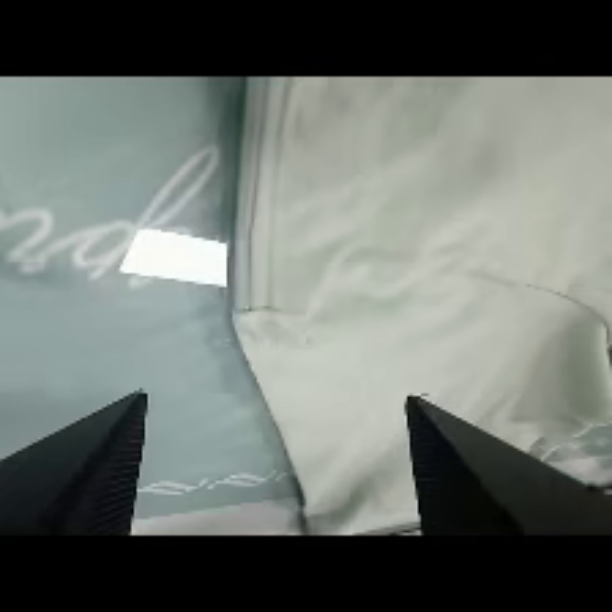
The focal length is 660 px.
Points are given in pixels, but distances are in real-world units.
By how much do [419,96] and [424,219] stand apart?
52 mm

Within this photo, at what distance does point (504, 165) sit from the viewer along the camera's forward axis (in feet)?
0.73

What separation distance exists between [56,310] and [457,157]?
0.14 m

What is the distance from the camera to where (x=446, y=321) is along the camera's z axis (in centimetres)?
27.9

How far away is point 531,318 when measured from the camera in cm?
30.9

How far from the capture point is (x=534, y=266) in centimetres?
27.6

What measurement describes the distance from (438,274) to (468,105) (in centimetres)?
7.3

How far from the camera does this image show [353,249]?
22.4cm

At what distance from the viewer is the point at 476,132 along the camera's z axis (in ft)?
0.68

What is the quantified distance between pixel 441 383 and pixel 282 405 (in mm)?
87

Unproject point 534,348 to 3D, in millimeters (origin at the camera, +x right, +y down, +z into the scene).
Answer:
(126, 16, 333)

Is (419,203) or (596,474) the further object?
(596,474)

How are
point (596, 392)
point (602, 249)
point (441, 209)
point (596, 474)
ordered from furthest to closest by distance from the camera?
point (596, 474) > point (596, 392) > point (602, 249) > point (441, 209)

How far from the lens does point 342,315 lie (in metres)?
0.25

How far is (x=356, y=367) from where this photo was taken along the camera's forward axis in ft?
0.90

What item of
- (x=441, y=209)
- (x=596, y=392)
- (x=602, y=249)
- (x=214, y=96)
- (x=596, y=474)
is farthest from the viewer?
(x=596, y=474)

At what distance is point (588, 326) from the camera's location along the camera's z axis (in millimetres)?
341

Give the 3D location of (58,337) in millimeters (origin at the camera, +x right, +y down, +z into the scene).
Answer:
(-73, 7, 213)

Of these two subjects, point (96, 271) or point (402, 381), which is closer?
point (96, 271)

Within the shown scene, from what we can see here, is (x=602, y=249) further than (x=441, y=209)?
Yes

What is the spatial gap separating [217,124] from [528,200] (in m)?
0.12

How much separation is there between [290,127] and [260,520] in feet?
0.78

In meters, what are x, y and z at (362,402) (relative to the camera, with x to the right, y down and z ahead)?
(0.035, 0.039, 0.298)
